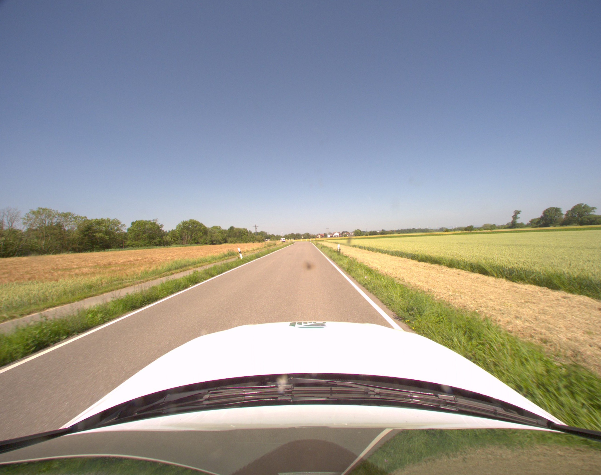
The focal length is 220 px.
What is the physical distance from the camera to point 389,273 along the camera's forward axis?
1056cm

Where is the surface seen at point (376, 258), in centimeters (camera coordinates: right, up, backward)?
(585, -183, -1841)

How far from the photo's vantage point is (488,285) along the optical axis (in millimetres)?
8350

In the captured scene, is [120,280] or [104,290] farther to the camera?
[120,280]

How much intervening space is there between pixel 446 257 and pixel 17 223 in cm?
10447

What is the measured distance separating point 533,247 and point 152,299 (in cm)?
2598

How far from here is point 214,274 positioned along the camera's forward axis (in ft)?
34.2

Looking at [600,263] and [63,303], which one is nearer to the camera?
[63,303]

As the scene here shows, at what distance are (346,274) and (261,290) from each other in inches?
151

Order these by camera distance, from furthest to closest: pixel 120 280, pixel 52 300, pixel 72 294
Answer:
pixel 120 280 > pixel 72 294 > pixel 52 300

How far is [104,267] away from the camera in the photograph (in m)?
19.1

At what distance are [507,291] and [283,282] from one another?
7.12 m

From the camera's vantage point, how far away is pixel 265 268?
11894 mm

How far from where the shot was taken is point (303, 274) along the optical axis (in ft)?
30.8

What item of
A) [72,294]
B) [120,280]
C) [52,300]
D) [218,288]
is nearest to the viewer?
[218,288]

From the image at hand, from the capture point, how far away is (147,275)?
12.9 m

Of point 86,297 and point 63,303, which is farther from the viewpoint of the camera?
point 86,297

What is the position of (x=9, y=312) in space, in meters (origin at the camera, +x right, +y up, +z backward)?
(-9.02, -2.30, -6.88)

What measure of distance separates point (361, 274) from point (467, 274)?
5.96 meters

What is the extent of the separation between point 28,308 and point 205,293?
5657 mm

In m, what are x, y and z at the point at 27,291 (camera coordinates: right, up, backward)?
(-10.37, -2.05, -8.40)

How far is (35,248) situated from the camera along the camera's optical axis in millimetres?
70563

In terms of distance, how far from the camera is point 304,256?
18.1 meters
